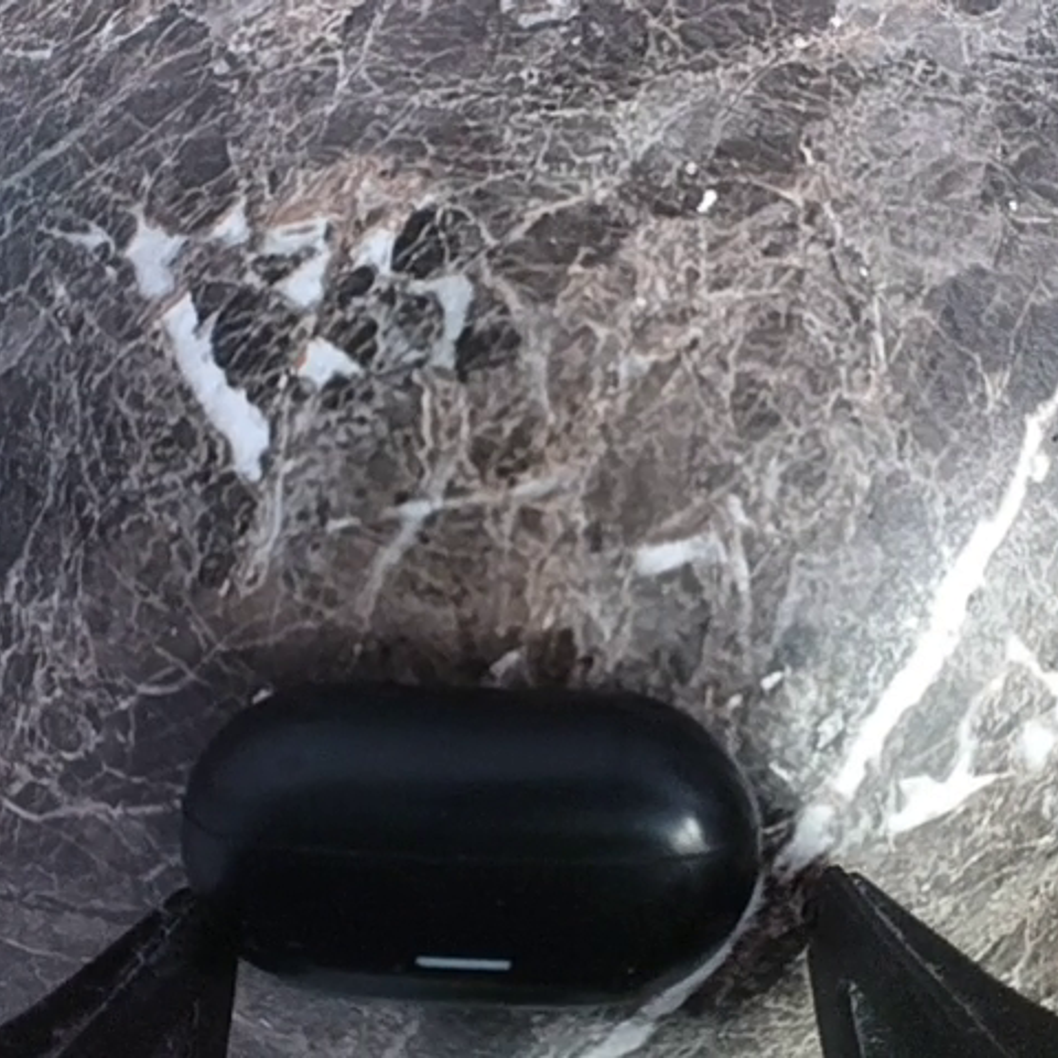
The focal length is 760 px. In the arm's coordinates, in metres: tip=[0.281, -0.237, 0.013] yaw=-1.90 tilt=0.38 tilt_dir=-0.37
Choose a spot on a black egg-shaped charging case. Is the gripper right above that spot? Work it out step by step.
Black egg-shaped charging case: pixel (402, 843)
Going straight down, the gripper lands at: (522, 933)
Gap right in the image ≈ -0.013 m
Gap up in the image ≈ 0.022 m
Image right, in the arm's axes = (cos(yaw), sin(yaw)) = (cos(-1.90), sin(-1.90)) = (-0.323, -0.946)
Image up, in the arm's axes = (-sin(yaw), cos(yaw)) = (0.946, -0.323)
Move = gap right × image right + gap up × image up = -0.013 × (-0.323, -0.946) + 0.022 × (0.946, -0.323) = (0.025, 0.005) m
Goal = tip + move = (0.281, -0.237) + (0.025, 0.005) = (0.306, -0.232) m
Length of the move = √(0.025² + 0.005²) = 0.025 m
Lined up (within 0.02 m)? 0.025 ≥ 0.02, so no
